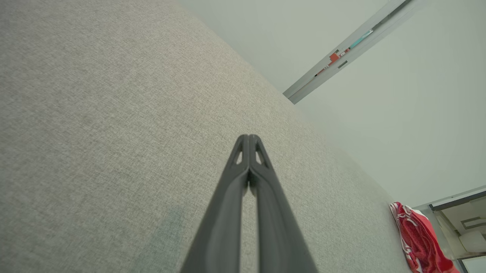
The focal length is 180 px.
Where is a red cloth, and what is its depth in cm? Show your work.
Pixel: (427, 261)
Edges: (403, 250), (434, 232)
Size in the image = √((434 - 403)² + (250 - 232)²) = 36 px
Physical size ≈ 7.5 cm
Distance from the camera = focal length × physical size / size in the image = 180 × 7.5 / 36 = 37.5 cm
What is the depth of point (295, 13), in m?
0.59
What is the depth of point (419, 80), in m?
0.63
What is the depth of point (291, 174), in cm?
27.1
